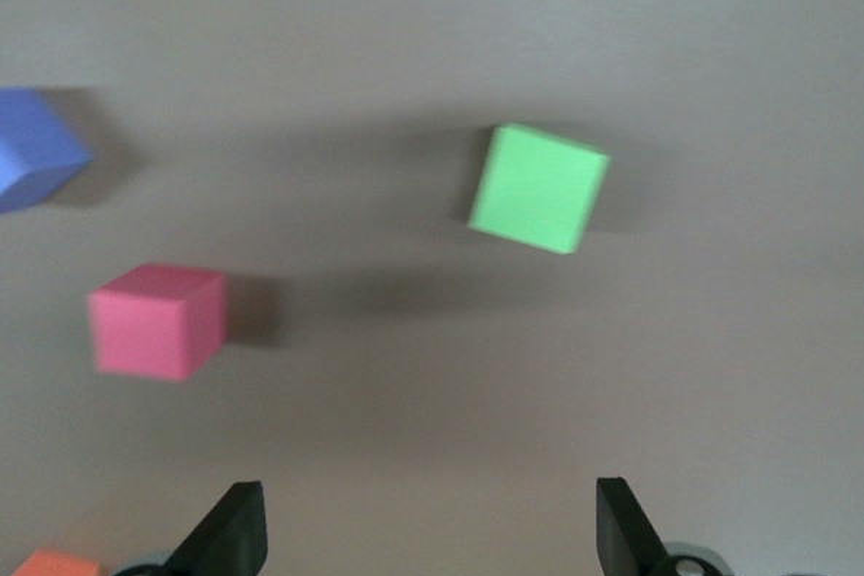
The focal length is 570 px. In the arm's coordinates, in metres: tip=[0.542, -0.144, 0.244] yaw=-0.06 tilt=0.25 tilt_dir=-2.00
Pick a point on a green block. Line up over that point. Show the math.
Green block: pixel (539, 187)
Spot straight below the gripper: (483, 244)
Gap right in the picture ≈ 0.036 m
Gap up in the picture ≈ 0.051 m
Picture right, in the arm's axes = (cos(yaw), sin(yaw)) = (cos(-0.06), sin(-0.06)) = (0.998, -0.060)
Picture up, in the arm's axes = (-sin(yaw), cos(yaw)) = (0.060, 0.998)
Move = gap right × picture right + gap up × picture up = 0.036 × (0.998, -0.060) + 0.051 × (0.060, 0.998) = (0.039, 0.049) m
Target = tip + move = (0.542, -0.144) + (0.039, 0.049) = (0.581, -0.095) m
Length of the move = √(0.039² + 0.049²) = 0.063 m
Lined up to begin with (within 0.02 m)? 0.063 ≥ 0.02, so no
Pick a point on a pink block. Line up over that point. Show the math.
Pink block: pixel (156, 315)
Spot straight below the gripper: (483, 244)
Gap right in the picture ≈ -0.211 m
Gap up in the picture ≈ -0.034 m
Picture right, in the arm's axes = (cos(yaw), sin(yaw)) = (cos(-0.06), sin(-0.06)) = (0.998, -0.060)
Picture up, in the arm's axes = (-sin(yaw), cos(yaw)) = (0.060, 0.998)
Move = gap right × picture right + gap up × picture up = -0.211 × (0.998, -0.060) + (-0.034) × (0.060, 0.998) = (-0.213, -0.021) m
Target = tip + move = (0.542, -0.144) + (-0.213, -0.021) = (0.329, -0.165) m
Length of the move = √((-0.213)² + (-0.021)²) = 0.214 m
Lined up to begin with (within 0.02 m)? 0.214 ≥ 0.02, so no
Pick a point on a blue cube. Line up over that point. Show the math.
Blue cube: pixel (40, 153)
Spot straight below the gripper: (483, 244)
Gap right in the picture ≈ -0.278 m
Gap up in the picture ≈ 0.069 m
Picture right, in the arm's axes = (cos(yaw), sin(yaw)) = (cos(-0.06), sin(-0.06)) = (0.998, -0.060)
Picture up, in the arm's axes = (-sin(yaw), cos(yaw)) = (0.060, 0.998)
Move = gap right × picture right + gap up × picture up = -0.278 × (0.998, -0.060) + 0.069 × (0.060, 0.998) = (-0.273, 0.086) m
Target = tip + move = (0.542, -0.144) + (-0.273, 0.086) = (0.269, -0.058) m
Length of the move = √((-0.273)² + 0.086²) = 0.286 m
Lined up to begin with (within 0.02 m)? 0.286 ≥ 0.02, so no
